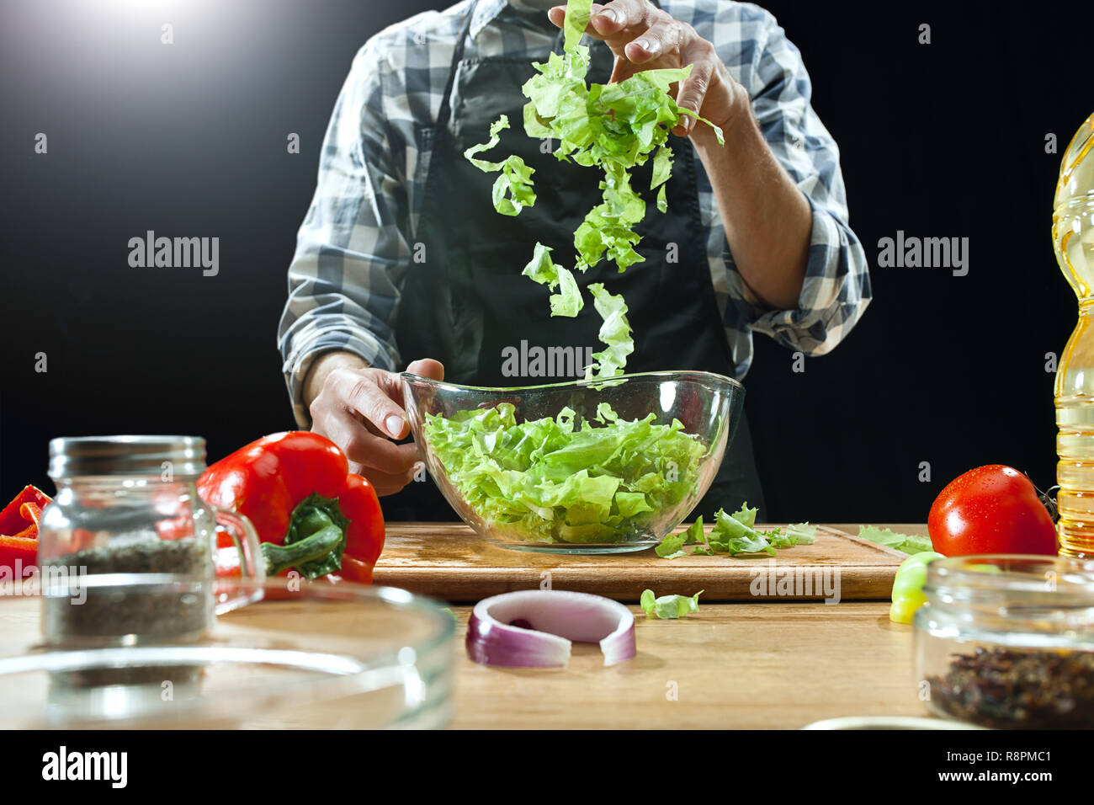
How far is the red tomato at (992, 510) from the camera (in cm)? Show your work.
Edge pixels: (927, 525), (1055, 525)
Physical size ~ 15.1 cm
Size in pixels = 1055 - 927 = 128 px
Focal length ~ 890 px
Distance = focal length * physical size / size in pixels = 890 * 15.1 / 128 = 105.0 cm
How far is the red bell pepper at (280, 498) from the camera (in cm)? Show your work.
Edge pixels: (199, 494), (376, 494)
Physical size ~ 19.7 cm
Size in pixels = 376 - 199 = 177 px
Distance = focal length * physical size / size in pixels = 890 * 19.7 / 177 = 99.1 cm
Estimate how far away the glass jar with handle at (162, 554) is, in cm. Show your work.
Edge pixels: (38, 553), (261, 553)
Physical size ~ 15.1 cm
Size in pixels = 261 - 38 = 223 px
Distance = focal length * physical size / size in pixels = 890 * 15.1 / 223 = 60.3 cm
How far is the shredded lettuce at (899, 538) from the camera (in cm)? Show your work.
Edge pixels: (858, 532), (933, 549)
Physical size ~ 11.4 cm
Size in pixels = sqrt((933 - 858)**2 + (549 - 532)**2) = 77 px
Distance = focal length * physical size / size in pixels = 890 * 11.4 / 77 = 131.8 cm
